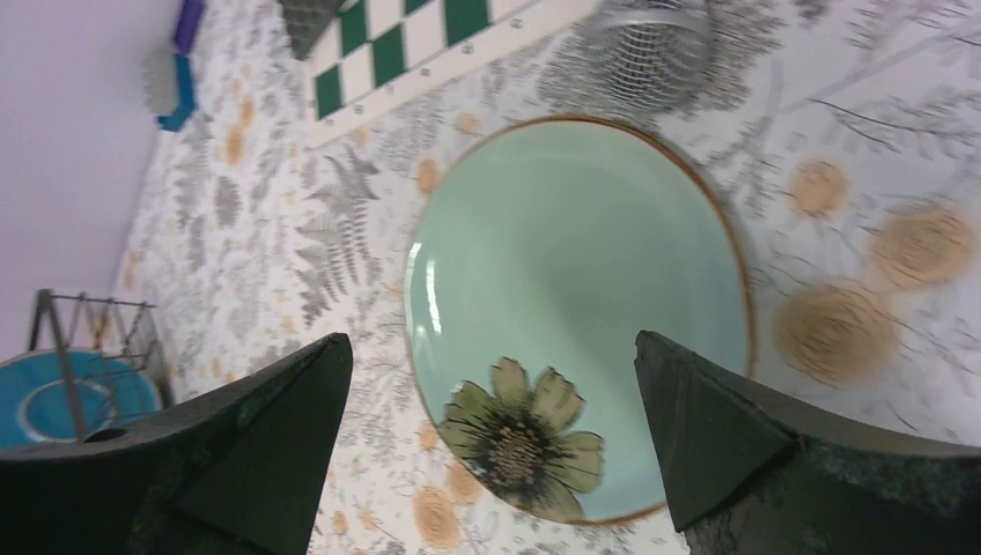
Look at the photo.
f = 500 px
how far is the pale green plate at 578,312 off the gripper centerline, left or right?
right by 44 millimetres

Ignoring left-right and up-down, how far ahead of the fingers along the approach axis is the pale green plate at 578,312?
roughly 73 millimetres

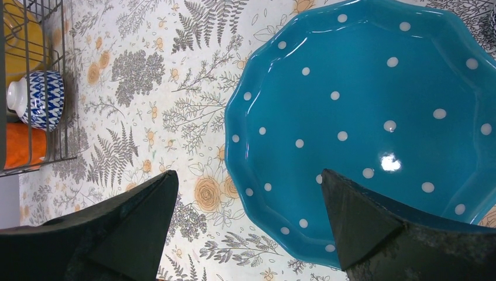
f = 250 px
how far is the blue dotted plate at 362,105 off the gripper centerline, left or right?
right by 85 millimetres

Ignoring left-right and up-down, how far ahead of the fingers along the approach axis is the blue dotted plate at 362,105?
roughly 60 millimetres

